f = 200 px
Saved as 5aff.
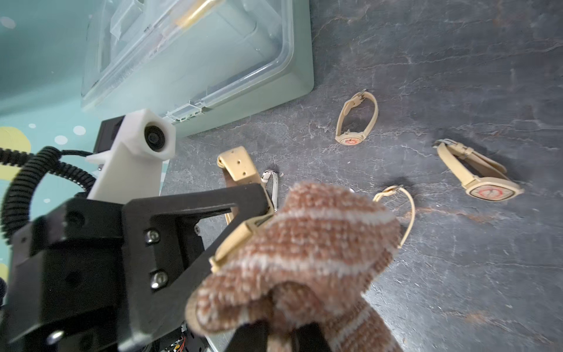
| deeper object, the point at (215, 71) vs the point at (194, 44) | point at (215, 71) |
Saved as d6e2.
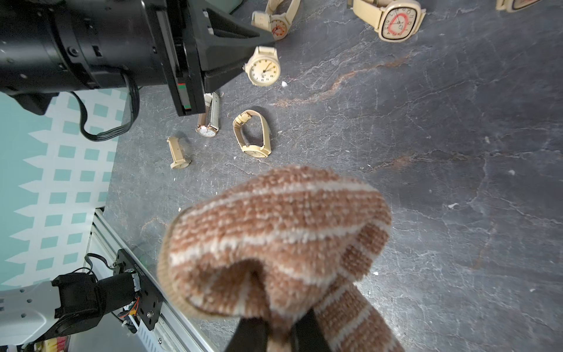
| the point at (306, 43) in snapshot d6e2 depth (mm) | 271 |
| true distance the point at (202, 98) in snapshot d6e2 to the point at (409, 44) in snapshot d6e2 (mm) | 221 |
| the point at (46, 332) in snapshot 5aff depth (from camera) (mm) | 82 |
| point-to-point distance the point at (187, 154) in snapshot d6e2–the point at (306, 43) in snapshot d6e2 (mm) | 281 |
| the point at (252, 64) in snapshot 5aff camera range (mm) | 275 |
